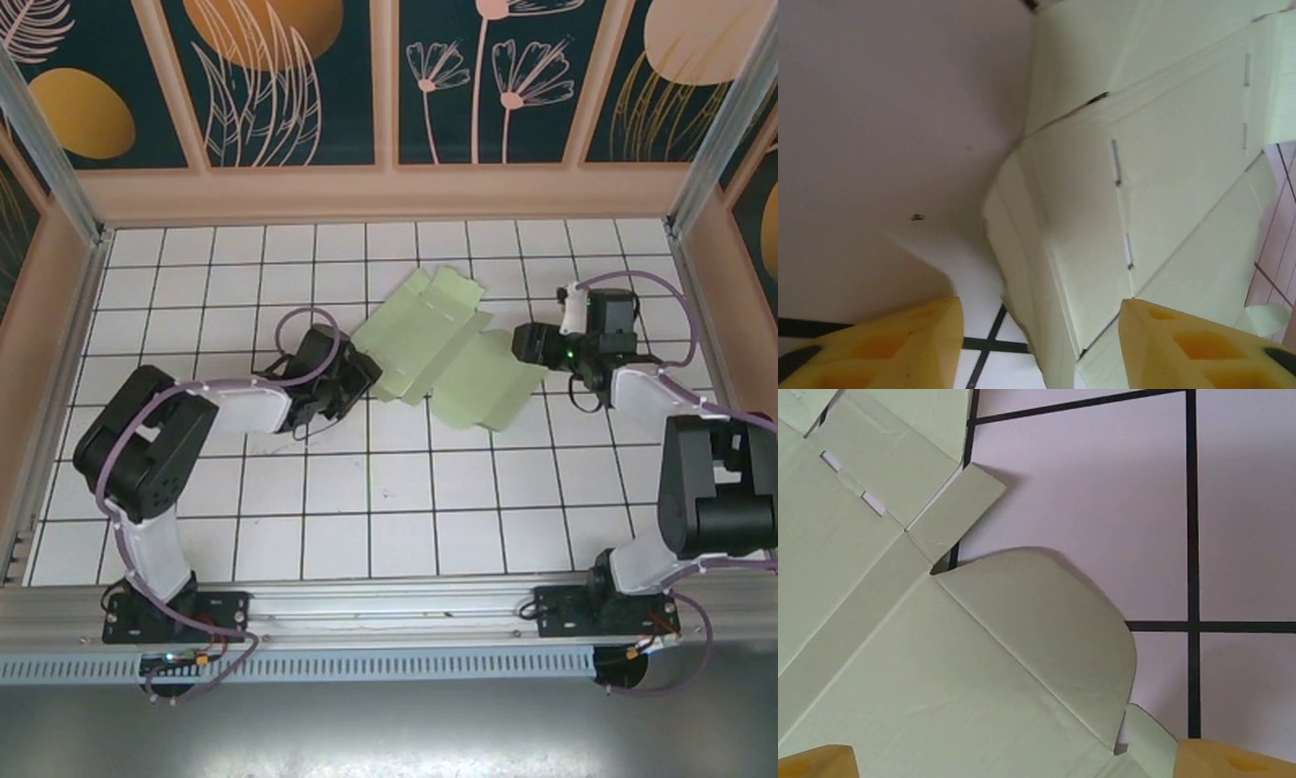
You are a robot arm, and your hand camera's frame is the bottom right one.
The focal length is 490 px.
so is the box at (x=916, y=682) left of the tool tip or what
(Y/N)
Y.

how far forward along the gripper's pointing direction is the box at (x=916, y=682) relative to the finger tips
10.0 centimeters.

